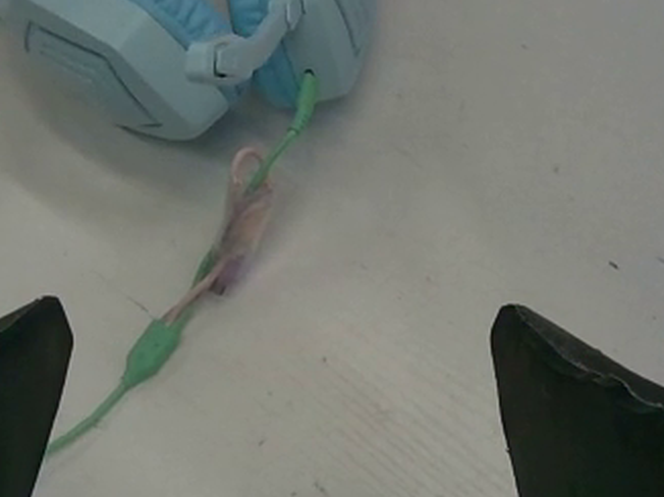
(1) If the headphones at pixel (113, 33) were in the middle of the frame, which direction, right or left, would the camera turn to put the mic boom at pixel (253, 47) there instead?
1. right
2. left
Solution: 1
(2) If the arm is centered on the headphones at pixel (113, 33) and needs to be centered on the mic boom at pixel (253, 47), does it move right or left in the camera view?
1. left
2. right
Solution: 2
